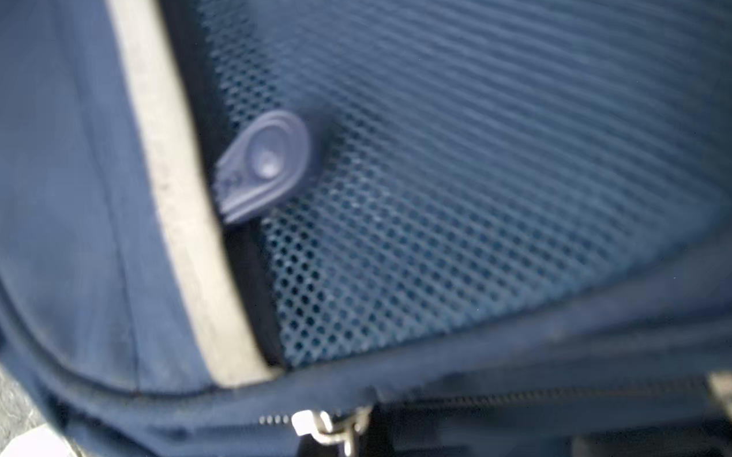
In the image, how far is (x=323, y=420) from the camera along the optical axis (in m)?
0.086

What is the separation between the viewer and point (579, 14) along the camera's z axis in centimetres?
5.3

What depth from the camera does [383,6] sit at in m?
0.057

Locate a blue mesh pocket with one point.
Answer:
(505,94)

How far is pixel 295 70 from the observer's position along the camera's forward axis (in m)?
0.059

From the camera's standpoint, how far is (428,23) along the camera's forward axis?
0.056 metres

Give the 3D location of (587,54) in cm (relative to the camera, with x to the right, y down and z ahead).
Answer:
(3.0, -2.2, 5.3)

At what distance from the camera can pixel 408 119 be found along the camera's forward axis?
0.057 meters

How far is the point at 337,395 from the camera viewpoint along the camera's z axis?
82 mm

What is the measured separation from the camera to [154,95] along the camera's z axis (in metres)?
0.061
